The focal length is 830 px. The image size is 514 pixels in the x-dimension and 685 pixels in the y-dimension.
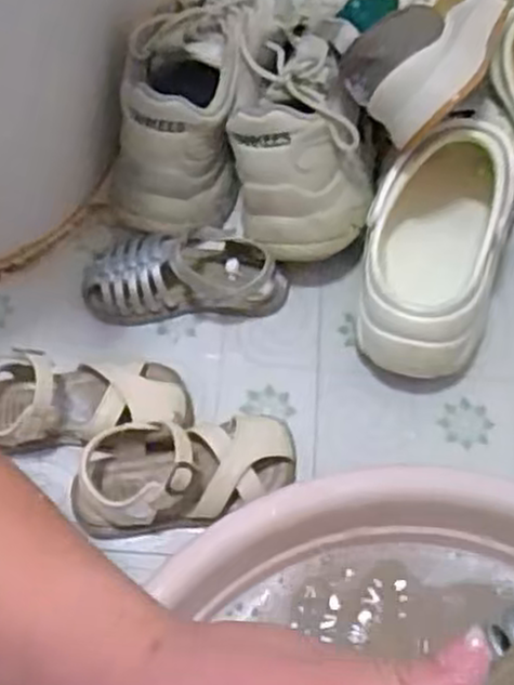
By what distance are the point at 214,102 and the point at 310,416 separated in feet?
0.831

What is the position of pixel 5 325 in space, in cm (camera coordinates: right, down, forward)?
(-20.3, -1.4, 67.2)

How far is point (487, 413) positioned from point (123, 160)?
0.344 metres

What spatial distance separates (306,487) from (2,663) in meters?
0.213

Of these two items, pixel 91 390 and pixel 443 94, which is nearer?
pixel 443 94

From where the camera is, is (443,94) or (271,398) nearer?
(443,94)

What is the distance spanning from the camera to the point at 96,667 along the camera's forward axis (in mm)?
254

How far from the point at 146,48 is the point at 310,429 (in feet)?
1.065

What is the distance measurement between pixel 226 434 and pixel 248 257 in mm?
160

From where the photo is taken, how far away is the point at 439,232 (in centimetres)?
64.4

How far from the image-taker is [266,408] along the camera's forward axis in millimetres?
633

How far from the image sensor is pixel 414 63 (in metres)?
0.545

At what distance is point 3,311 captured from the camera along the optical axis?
2.213 ft

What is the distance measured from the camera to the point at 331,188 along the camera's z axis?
62.4 centimetres

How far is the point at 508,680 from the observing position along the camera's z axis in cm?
25.0

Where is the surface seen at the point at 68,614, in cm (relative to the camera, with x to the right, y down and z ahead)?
(-6.0, 8.7, 26.2)

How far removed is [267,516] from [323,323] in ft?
0.851

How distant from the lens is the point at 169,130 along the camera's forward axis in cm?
62.5

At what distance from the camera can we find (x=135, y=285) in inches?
25.60

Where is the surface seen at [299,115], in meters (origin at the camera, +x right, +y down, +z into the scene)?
(0.030, -0.162, 0.598)

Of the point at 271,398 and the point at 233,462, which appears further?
the point at 271,398
